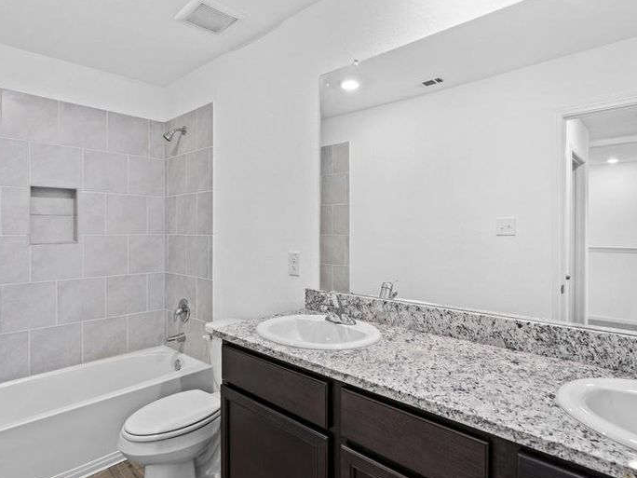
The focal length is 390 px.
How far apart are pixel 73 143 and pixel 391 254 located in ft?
7.29

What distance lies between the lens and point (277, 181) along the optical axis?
2.06m

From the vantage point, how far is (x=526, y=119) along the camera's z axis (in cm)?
127

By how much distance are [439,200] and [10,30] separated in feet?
7.99

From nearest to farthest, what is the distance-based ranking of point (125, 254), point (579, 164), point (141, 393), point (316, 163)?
point (579, 164) < point (316, 163) < point (141, 393) < point (125, 254)

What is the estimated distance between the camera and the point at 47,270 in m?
2.43

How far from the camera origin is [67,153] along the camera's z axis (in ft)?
8.20

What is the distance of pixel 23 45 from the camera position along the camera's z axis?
2.25 metres

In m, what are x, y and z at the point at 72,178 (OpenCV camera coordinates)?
(-1.62, -0.40, 2.52)

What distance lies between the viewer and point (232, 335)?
146 centimetres

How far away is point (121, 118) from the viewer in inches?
108

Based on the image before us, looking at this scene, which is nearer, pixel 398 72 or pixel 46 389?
pixel 398 72

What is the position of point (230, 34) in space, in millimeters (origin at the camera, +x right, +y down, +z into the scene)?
(-494, -1149, 2158)

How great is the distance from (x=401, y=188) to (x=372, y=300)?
484 millimetres

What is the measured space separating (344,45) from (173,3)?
2.86 feet

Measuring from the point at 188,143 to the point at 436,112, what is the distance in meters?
1.88

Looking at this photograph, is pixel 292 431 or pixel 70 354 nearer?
pixel 292 431

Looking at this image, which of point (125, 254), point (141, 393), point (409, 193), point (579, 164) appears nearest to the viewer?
point (579, 164)

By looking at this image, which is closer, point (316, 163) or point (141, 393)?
point (316, 163)

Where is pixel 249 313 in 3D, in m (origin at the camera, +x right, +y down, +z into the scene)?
(-0.41, 0.43, 2.28)

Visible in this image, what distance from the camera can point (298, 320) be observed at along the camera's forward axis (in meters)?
1.68

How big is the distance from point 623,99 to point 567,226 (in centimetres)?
37

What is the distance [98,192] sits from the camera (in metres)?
2.63
